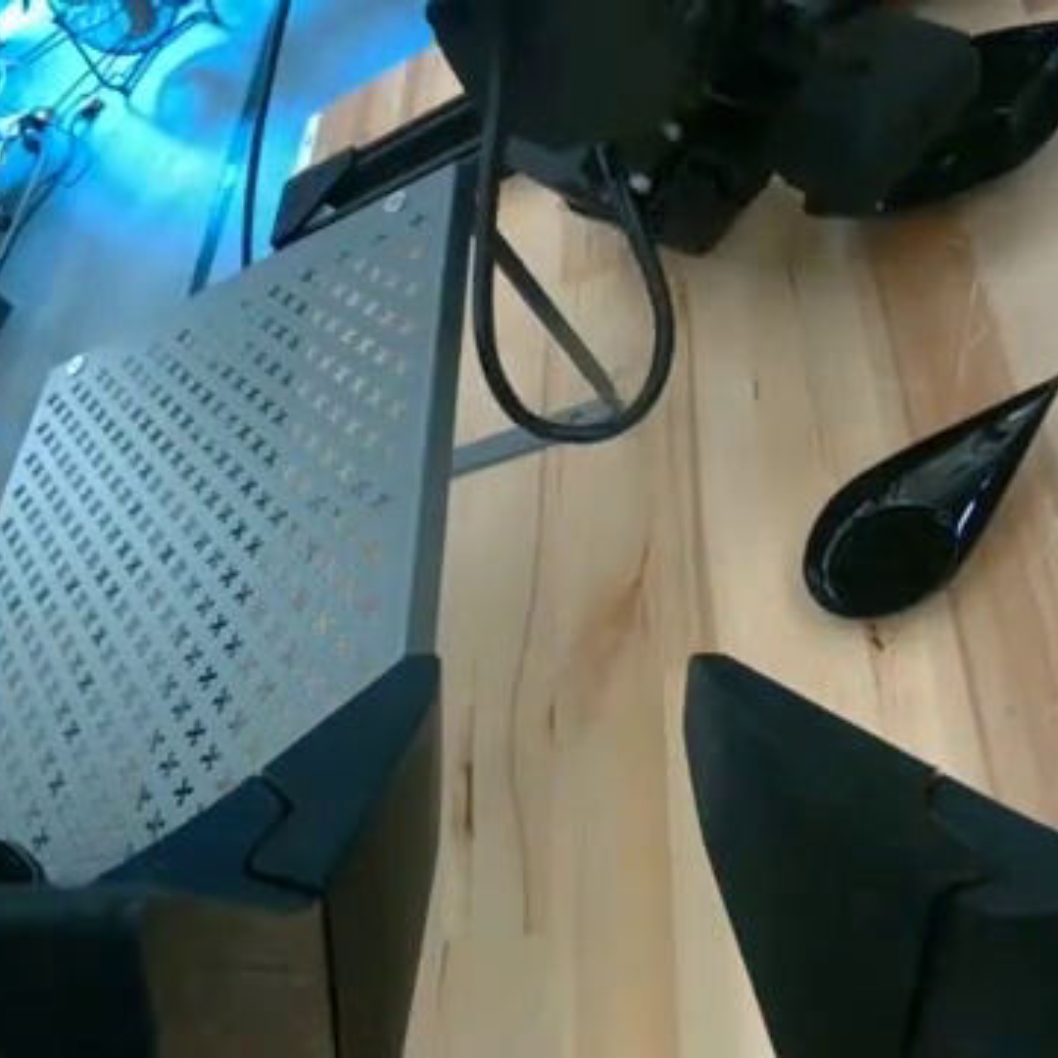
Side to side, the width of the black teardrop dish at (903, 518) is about 36 millimeters.
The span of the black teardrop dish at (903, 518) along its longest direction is 78 millimeters.
